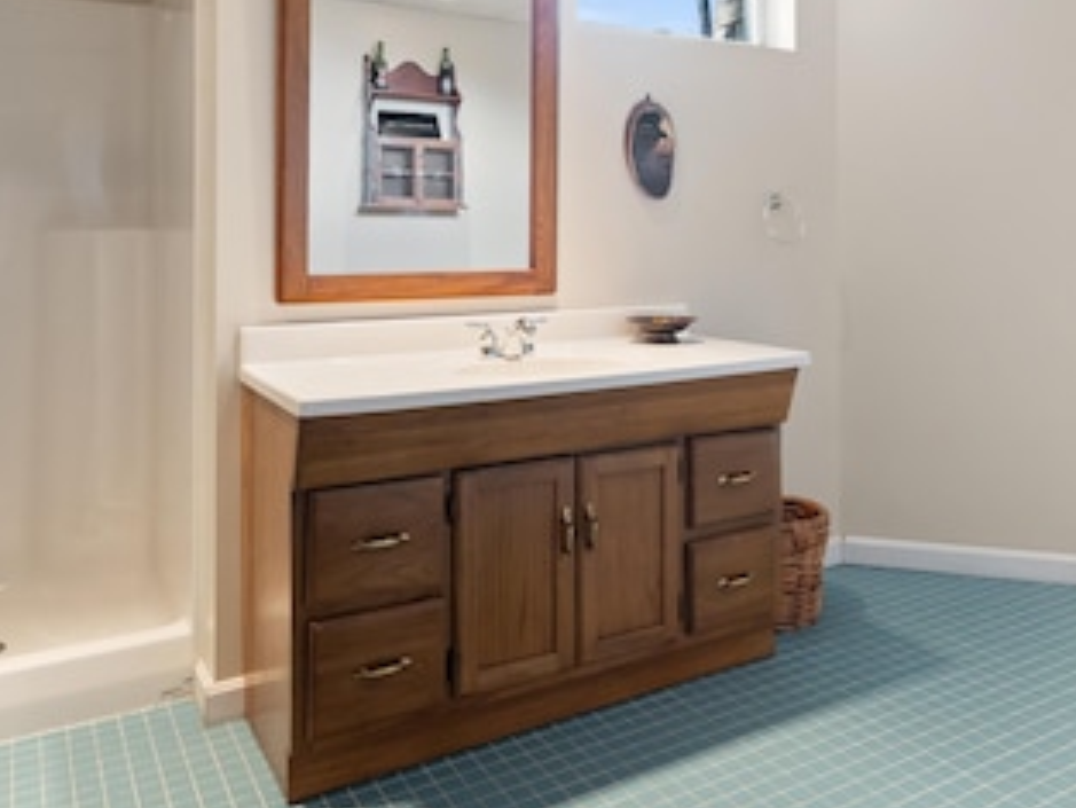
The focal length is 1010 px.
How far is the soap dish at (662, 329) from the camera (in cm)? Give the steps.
Endpoints: (629, 320), (695, 320)
Real span ≈ 19.2 cm
Apparent span = 695 − 629 = 66 px
Distance from the camera = focal length × real span / apparent span = 1010 × 19.2 / 66 = 293.8 cm
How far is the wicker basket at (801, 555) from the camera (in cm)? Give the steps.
Endpoints: (802, 496), (800, 629)
Real span ≈ 39.1 cm
Apparent span = √((802 − 800)² + (629 − 496)²) = 133 px
Distance from the camera = focal length × real span / apparent span = 1010 × 39.1 / 133 = 296.9 cm
